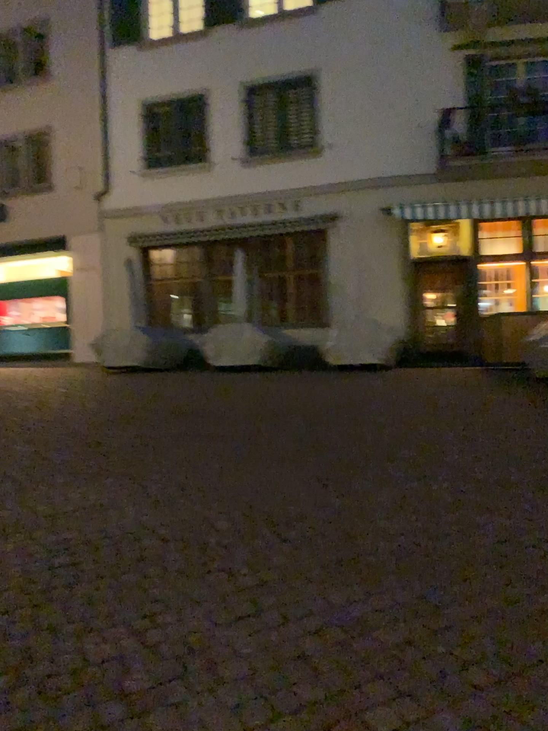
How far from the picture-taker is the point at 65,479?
4.38 meters

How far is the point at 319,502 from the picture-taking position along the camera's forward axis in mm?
3699

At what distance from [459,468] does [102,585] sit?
264 cm

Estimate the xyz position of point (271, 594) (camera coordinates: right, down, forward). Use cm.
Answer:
(-1, 100, 256)

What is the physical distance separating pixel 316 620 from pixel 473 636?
1.89 feet

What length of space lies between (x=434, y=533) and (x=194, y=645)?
1460 mm

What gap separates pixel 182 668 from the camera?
2064 millimetres

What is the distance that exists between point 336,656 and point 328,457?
8.68 ft

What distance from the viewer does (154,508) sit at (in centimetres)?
369

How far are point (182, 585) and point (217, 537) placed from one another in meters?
0.56

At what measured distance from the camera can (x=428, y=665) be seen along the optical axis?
2037 millimetres

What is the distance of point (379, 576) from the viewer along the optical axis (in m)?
2.68

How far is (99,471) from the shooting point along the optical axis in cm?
457

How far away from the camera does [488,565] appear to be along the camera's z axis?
2750 millimetres

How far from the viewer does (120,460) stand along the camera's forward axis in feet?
16.0

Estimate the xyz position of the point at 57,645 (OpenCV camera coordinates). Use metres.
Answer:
(-0.79, 1.06, 2.23)

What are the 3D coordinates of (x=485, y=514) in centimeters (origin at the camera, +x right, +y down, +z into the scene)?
(119, 88, 340)
